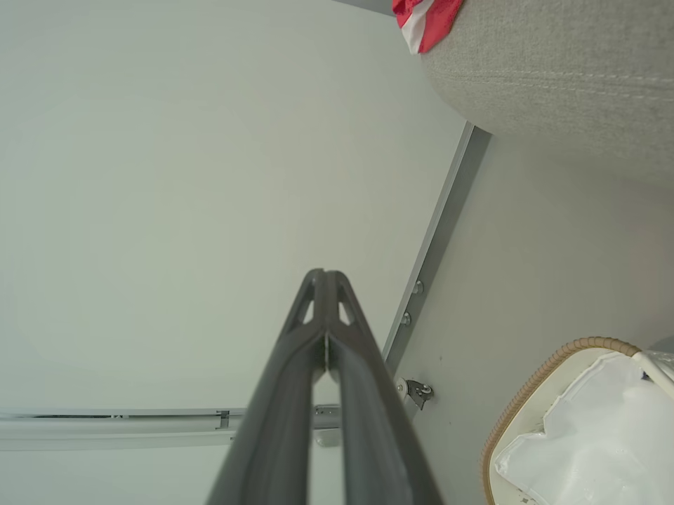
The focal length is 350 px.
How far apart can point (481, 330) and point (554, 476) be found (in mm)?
327

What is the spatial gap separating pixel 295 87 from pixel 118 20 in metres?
0.287

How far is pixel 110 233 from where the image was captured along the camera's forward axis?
2.109ft

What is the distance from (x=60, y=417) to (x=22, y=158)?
61.5cm

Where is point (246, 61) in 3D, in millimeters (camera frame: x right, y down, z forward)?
(-149, -315, 577)

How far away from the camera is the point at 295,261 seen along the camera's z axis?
747 mm

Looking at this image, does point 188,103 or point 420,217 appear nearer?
point 188,103

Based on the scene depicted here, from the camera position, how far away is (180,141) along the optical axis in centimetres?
60.5

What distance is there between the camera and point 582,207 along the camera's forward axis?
1.838 feet

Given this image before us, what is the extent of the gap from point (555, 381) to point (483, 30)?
35.9 cm

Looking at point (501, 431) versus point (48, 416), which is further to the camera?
point (48, 416)

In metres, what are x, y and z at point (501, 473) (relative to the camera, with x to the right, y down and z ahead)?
(0.217, 0.289, 0.432)

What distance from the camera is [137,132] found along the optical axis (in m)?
0.585

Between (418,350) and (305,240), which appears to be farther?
(418,350)

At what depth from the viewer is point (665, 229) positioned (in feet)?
1.447

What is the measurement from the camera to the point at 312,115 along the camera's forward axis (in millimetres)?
631

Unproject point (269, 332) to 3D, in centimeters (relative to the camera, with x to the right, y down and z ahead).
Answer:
(-16.2, 19.6, 81.2)

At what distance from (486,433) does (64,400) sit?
98.5 centimetres

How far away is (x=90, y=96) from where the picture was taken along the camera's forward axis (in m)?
0.548

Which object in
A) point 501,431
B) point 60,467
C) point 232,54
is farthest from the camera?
point 60,467

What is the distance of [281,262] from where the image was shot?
0.742m

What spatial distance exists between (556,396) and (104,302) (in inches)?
32.11

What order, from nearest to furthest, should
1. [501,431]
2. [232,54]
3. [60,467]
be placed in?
[501,431] → [232,54] → [60,467]
